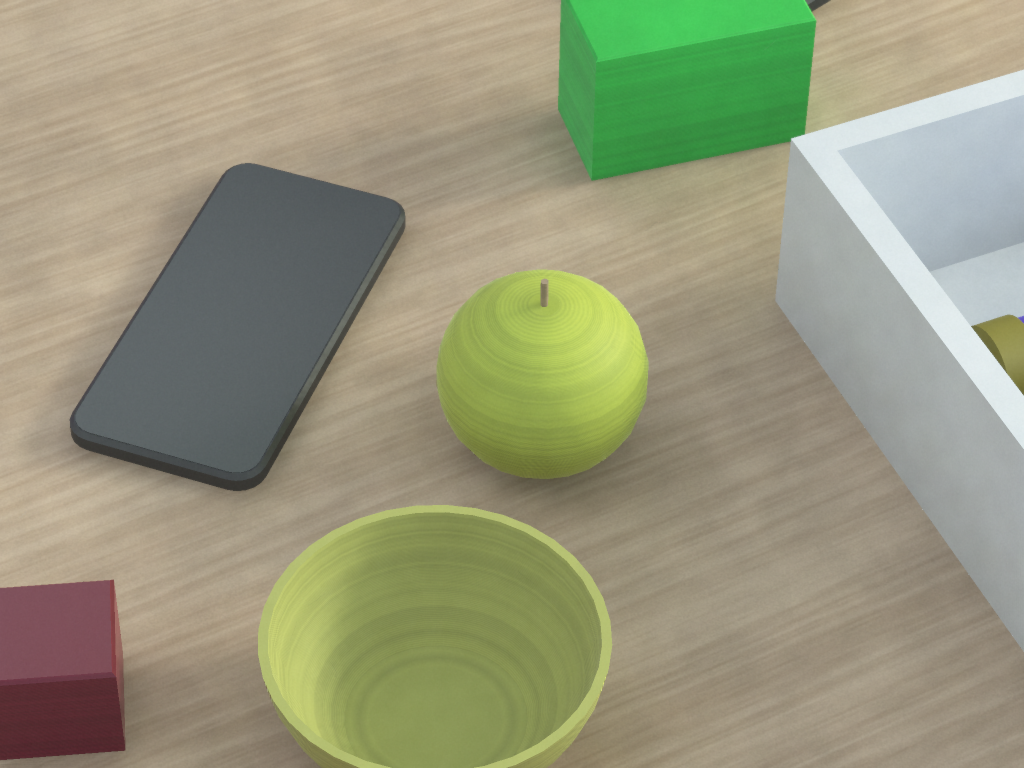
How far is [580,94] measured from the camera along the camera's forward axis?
3.720 ft

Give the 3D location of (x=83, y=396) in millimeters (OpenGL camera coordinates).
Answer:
(-142, -4, -1059)

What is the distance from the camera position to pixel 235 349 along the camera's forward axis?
107.3 centimetres

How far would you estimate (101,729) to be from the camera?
3.138 feet

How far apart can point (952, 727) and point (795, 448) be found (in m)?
0.123

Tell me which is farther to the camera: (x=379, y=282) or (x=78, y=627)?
(x=379, y=282)

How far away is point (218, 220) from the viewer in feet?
3.665

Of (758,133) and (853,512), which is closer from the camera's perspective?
(853,512)

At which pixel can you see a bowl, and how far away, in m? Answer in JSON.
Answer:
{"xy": [435, 643], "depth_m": 0.990}

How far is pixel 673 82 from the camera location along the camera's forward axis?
1121 millimetres

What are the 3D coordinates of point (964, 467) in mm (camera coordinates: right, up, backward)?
(142, -26, -998)

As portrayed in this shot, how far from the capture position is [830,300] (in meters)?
1.058

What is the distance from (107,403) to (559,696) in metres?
0.195

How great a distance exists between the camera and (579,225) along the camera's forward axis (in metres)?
1.129

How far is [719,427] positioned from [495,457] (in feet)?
0.284

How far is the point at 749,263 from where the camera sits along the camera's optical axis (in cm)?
111.7

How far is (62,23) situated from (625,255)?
244mm

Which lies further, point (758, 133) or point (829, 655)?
point (758, 133)
